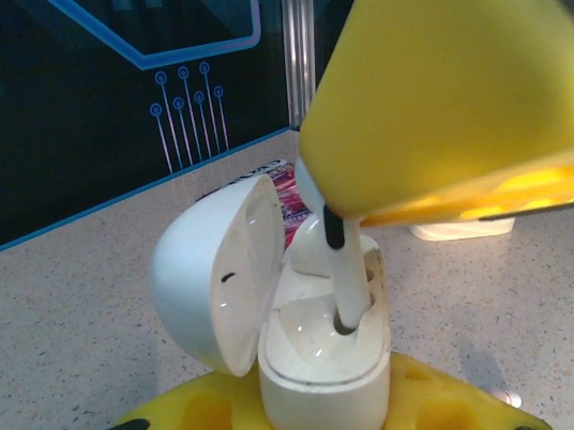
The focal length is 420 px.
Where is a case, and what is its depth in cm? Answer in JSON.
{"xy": [323, 372], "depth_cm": 5.7}
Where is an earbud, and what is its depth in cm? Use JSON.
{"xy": [346, 279], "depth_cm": 6.4}
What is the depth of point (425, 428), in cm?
6.6
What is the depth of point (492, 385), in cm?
29.0
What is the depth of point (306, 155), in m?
0.06
